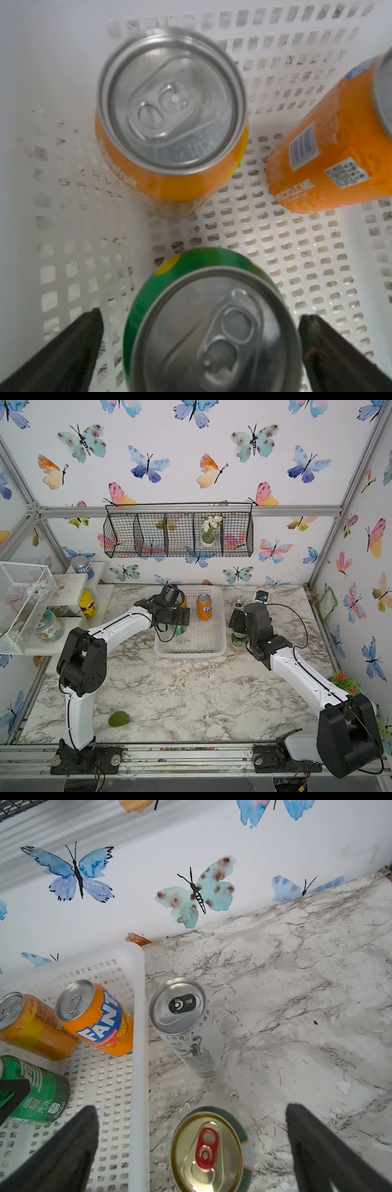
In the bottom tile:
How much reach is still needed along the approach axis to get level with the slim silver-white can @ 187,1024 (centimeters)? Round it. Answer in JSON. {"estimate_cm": 9}
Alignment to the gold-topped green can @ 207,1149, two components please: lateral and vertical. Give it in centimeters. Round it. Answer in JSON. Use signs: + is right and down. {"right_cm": 1, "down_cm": 8}
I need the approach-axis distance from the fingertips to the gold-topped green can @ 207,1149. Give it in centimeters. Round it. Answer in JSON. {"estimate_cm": 3}
